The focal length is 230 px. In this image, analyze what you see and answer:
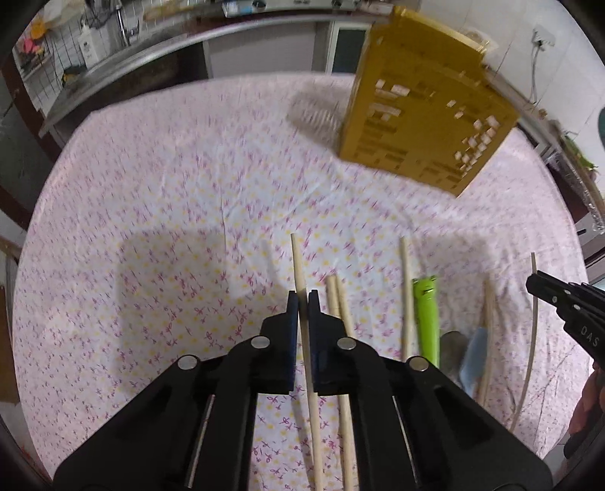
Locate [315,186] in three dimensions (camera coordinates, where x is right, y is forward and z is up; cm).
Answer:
(1.2, 21.1, 5.0)

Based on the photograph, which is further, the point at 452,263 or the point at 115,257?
the point at 452,263

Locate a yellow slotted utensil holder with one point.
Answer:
(416, 125)

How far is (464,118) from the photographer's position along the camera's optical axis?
0.145 metres

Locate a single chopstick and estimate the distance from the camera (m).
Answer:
[407, 295], 0.172 m

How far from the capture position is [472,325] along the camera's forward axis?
0.539 ft

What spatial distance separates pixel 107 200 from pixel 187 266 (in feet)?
0.452

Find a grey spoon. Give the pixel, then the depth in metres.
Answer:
[449, 347], 0.150 metres

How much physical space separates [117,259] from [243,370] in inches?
7.11

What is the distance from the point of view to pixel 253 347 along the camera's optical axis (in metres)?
0.075

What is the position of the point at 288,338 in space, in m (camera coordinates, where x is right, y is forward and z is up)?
(-0.005, 0.082, -0.037)

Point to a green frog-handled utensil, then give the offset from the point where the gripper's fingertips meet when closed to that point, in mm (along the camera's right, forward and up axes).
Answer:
(425, 313), offset (97, 29, -23)

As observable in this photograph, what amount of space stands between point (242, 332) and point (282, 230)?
0.086m

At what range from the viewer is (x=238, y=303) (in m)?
0.162

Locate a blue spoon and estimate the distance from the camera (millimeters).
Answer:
(474,355), 145 millimeters

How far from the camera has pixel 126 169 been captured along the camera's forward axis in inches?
8.07

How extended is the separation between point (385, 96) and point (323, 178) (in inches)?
3.78

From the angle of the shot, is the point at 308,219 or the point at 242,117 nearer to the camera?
the point at 308,219

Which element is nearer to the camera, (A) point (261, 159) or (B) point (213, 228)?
(B) point (213, 228)

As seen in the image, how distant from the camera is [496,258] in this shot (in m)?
0.196

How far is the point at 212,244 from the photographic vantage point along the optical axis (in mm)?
177

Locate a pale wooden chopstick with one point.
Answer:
(297, 260)

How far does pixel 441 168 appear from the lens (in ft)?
0.667
